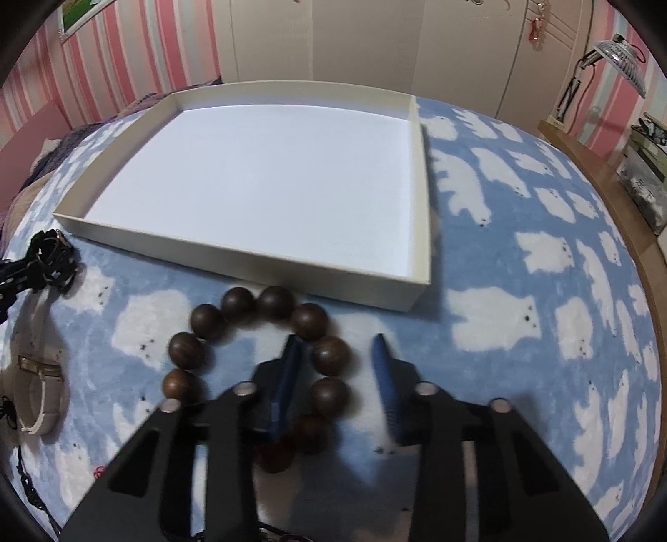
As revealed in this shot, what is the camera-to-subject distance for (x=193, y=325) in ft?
0.37

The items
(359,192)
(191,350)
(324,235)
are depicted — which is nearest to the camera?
(191,350)

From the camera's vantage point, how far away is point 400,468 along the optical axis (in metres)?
0.09

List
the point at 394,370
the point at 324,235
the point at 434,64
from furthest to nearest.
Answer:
the point at 434,64
the point at 324,235
the point at 394,370

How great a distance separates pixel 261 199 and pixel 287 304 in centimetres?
9.1

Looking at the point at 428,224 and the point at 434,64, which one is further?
the point at 434,64

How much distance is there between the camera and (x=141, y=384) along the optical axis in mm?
104

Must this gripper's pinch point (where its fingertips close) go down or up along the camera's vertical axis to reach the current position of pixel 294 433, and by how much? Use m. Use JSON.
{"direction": "down", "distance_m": 0.031}

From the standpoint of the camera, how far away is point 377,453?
9.7 centimetres

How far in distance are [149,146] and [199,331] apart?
267mm

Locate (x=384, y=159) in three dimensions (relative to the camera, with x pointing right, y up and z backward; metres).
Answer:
(0.044, 0.099, -0.204)

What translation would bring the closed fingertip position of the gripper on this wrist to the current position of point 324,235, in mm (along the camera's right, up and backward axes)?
(-7, 60, -31)

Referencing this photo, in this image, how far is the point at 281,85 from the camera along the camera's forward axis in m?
0.24

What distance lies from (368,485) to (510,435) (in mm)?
77

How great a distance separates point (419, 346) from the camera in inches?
4.95

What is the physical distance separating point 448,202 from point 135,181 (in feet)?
0.96

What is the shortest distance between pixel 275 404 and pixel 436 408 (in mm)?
47

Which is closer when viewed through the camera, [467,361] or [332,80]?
[467,361]

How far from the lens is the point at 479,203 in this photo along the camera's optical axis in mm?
185

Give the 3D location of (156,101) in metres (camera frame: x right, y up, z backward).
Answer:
(-0.925, 0.898, -0.864)

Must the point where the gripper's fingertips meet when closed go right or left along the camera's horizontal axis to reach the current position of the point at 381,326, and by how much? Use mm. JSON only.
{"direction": "right", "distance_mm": 24}

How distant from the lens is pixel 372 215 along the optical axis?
0.557 feet

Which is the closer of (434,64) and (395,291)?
(395,291)

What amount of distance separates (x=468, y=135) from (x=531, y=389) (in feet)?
0.92

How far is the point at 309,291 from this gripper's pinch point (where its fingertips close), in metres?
0.03

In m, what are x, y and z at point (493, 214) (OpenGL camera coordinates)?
(0.133, 0.049, -0.180)

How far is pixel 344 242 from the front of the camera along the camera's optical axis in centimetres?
15.7
